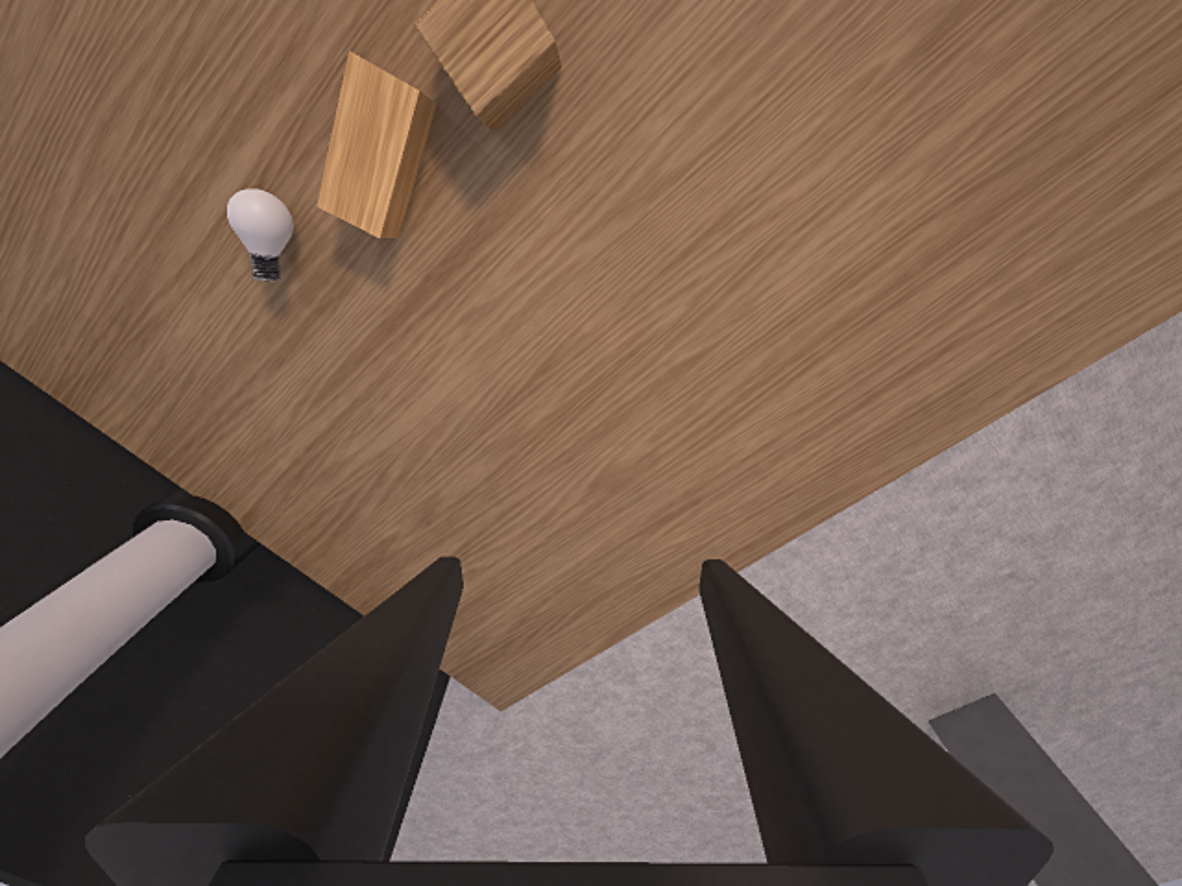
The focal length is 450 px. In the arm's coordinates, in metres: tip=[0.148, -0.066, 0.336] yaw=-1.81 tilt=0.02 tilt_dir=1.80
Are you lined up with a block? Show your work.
Block: at (492, 52)
Going straight down, the gripper lands at: (592, 353)
Gap right in the image ~ -0.056 m
Gap up in the image ~ 0.173 m
Image right, in the arm's axes = (cos(yaw), sin(yaw)) = (cos(-1.81), sin(-1.81)) = (-0.237, -0.972)
Image up, in the arm's axes = (-sin(yaw), cos(yaw)) = (0.972, -0.237)
Move = gap right * image right + gap up * image up = -0.056 * (-0.237, -0.972) + 0.173 * (0.972, -0.237) = (0.181, 0.013) m
Goal = tip + move = (0.148, -0.066) + (0.181, 0.013) = (0.329, -0.053) m
Length of the move = sqrt(0.181**2 + 0.013**2) = 0.181 m
Lined up (within 0.02 m)? 0.181 >= 0.02, so no
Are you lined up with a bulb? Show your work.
Bulb: at (261, 229)
Going straight down, the gripper lands at: (592, 353)
Gap right in the image ~ -0.213 m
Gap up in the image ~ 0.085 m
Image right, in the arm's axes = (cos(yaw), sin(yaw)) = (cos(-1.81), sin(-1.81)) = (-0.237, -0.972)
Image up, in the arm's axes = (-sin(yaw), cos(yaw)) = (0.972, -0.237)
Move = gap right * image right + gap up * image up = -0.213 * (-0.237, -0.972) + 0.085 * (0.972, -0.237) = (0.133, 0.187) m
Goal = tip + move = (0.148, -0.066) + (0.133, 0.187) = (0.281, 0.121) m
Length of the move = sqrt(0.133**2 + 0.187**2) = 0.229 m
Lined up (within 0.02 m)? 0.229 >= 0.02, so no
